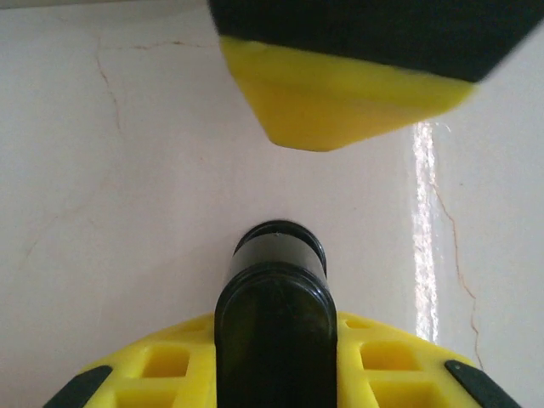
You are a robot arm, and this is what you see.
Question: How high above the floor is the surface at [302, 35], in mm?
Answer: 96 mm

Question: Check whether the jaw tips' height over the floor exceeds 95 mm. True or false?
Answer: false

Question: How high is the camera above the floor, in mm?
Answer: 136 mm

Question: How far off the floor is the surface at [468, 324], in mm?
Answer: 0 mm

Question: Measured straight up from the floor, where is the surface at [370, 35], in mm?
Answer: 96 mm

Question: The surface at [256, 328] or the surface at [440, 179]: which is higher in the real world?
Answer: the surface at [256, 328]

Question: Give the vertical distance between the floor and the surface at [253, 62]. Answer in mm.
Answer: 92 mm

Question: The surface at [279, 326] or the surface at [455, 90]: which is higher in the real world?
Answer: the surface at [455, 90]

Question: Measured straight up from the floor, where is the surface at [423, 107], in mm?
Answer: 88 mm

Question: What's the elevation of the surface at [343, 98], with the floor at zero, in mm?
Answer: 88 mm

